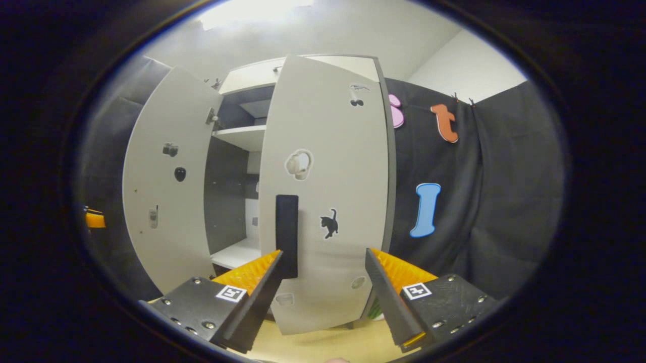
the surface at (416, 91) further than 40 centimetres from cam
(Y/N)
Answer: Y
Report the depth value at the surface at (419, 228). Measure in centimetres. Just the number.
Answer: 68.3
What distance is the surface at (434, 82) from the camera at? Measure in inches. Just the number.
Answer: 40.5
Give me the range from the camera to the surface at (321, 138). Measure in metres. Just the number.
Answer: 0.269
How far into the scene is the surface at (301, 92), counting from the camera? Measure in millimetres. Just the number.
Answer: 250
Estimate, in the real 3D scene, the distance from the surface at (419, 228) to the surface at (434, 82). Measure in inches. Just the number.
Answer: 63.7
